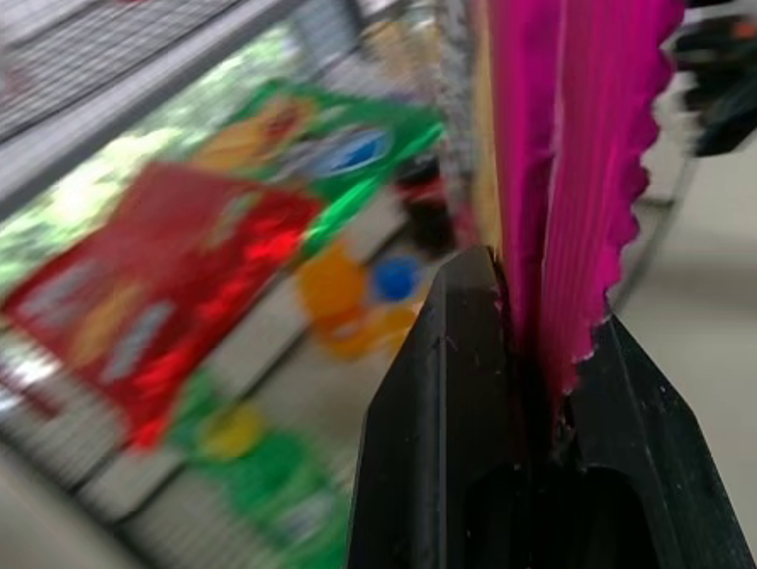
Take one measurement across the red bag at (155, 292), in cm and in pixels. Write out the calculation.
Real span ≈ 13.7 cm
Edges: (76, 374), (259, 186)
Span in pixels = √((259 − 76)² + (374 − 186)²) = 262 px
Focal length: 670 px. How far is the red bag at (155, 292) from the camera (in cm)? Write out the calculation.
Distance from the camera = focal length × real span / span in pixels = 670 × 13.7 / 262 = 35.0 cm
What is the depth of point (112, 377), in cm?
32.7
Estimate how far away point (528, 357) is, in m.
0.07
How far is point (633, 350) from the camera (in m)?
0.07
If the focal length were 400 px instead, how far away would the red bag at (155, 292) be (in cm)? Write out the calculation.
Distance from the camera = focal length × real span / span in pixels = 400 × 13.7 / 262 = 20.9 cm
